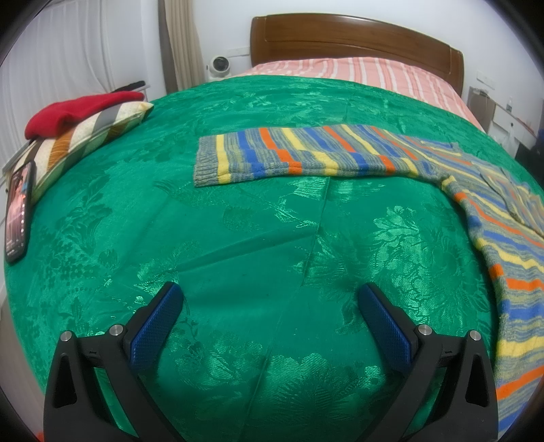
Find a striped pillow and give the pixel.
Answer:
[85, 140]

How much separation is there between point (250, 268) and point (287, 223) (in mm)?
37

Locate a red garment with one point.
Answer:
(74, 112)

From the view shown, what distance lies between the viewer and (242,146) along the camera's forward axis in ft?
0.651

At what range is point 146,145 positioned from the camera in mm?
236

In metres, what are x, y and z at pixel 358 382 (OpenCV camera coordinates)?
(0.036, 0.063, 0.061)

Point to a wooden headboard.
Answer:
(356, 38)

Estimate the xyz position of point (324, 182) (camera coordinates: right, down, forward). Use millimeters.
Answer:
(41, -32, 153)

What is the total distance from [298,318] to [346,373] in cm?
3.3

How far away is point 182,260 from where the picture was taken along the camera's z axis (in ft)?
0.345

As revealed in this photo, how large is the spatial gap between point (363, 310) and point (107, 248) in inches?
6.17

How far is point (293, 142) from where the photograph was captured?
202 millimetres

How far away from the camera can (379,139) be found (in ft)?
0.738

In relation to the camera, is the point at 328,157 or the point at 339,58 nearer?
the point at 328,157

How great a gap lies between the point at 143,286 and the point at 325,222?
0.361 feet

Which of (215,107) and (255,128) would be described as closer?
(255,128)

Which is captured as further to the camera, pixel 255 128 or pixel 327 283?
pixel 255 128

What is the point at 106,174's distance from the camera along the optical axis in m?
0.185

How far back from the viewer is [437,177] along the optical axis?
157 mm

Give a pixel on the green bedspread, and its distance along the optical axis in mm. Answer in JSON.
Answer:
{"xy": [237, 238], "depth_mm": 116}

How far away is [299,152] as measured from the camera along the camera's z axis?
181 millimetres

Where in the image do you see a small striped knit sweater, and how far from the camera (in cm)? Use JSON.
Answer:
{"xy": [339, 152], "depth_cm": 18.2}

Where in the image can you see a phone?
(16, 211)
